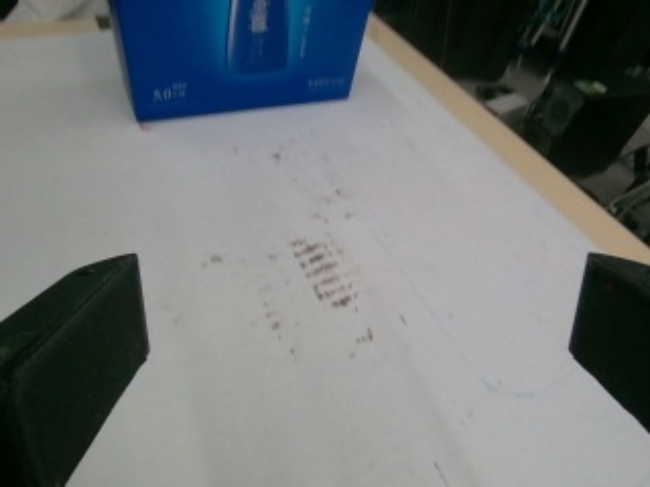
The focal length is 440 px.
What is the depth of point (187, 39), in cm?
40.5
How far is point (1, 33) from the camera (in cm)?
53.3
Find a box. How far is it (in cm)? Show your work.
Position in the image: (218, 55)
Edge pixels: (122, 60), (356, 60)
Size in the image = 356 − 122 = 234 px
True size ≈ 24.3 cm
Distance from the camera = focal length × true size ÷ size in the image = 440 × 24.3 ÷ 234 = 45.7 cm
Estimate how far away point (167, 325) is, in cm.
30.1
